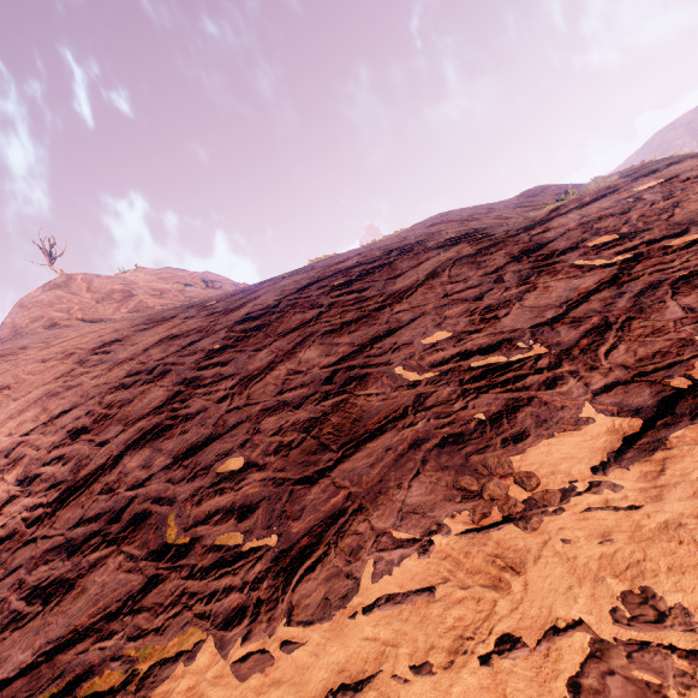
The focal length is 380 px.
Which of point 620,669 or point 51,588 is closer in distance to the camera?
point 620,669

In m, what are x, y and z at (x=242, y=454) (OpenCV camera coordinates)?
(-1.28, 1.26, 4.55)

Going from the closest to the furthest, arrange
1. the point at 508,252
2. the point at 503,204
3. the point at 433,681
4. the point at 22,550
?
1. the point at 433,681
2. the point at 22,550
3. the point at 508,252
4. the point at 503,204

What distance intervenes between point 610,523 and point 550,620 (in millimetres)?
634

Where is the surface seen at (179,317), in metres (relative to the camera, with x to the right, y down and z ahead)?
(-4.93, -0.91, 11.04)

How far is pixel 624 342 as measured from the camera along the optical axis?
335 centimetres

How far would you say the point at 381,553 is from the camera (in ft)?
8.17

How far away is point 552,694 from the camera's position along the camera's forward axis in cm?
137

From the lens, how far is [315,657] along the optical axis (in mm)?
2000

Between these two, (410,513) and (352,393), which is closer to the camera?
(410,513)

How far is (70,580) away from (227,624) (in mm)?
2475

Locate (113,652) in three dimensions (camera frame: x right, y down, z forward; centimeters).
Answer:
(-176, 227, 284)

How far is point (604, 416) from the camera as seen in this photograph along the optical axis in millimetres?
2691

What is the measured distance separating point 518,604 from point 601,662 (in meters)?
0.39

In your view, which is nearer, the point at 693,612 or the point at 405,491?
the point at 693,612

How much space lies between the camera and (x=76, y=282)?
25.0 metres

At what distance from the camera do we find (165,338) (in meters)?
9.72

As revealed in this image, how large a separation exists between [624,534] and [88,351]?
1239 cm

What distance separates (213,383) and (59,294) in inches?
933

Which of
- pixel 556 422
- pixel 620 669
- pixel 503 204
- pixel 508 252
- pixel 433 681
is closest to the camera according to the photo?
pixel 620 669

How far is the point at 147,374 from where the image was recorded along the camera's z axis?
8132mm

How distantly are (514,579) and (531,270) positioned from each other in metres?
4.92

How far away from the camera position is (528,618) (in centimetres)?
167
